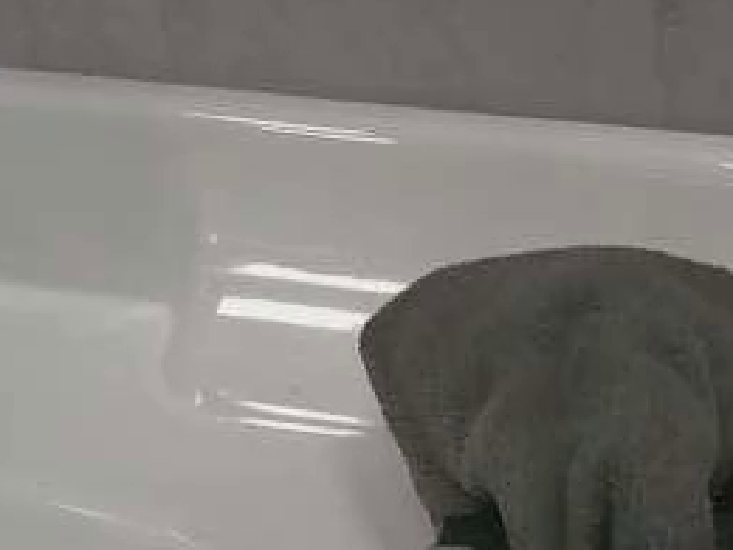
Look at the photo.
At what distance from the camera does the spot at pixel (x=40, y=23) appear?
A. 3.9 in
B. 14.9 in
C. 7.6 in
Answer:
B
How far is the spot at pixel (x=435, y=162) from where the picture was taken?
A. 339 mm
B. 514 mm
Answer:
A
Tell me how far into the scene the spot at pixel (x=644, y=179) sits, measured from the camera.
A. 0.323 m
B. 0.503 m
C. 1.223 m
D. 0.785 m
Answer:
A
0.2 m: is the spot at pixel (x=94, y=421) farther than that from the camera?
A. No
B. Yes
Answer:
B
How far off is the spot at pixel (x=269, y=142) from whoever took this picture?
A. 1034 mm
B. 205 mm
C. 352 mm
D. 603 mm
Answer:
C
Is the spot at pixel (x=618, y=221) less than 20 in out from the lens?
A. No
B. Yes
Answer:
B
